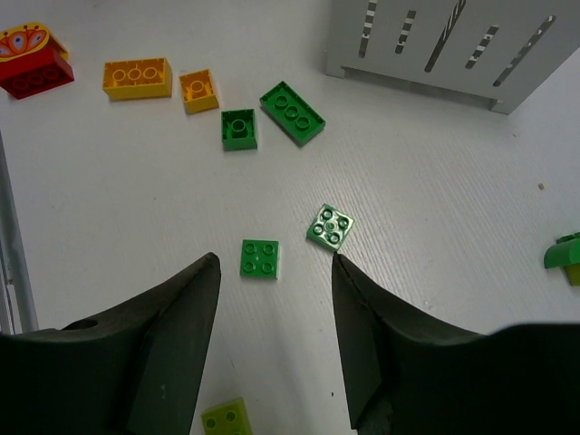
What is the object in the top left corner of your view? It is a red toy brick with a patterned orange-yellow piece on top.
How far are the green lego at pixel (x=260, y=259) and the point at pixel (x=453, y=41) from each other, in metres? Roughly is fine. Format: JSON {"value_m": 0.24}
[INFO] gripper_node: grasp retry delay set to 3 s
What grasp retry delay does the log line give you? 3 s
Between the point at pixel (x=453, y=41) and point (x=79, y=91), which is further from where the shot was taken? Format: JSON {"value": "point (x=79, y=91)"}
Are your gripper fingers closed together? No, they are apart.
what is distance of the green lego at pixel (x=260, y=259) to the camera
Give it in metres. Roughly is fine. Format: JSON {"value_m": 0.31}
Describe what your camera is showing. Green, yellow-orange and red toy bricks are scattered on a pale surface, with a grey slotted object at the top and two black gripper fingers at the bottom.
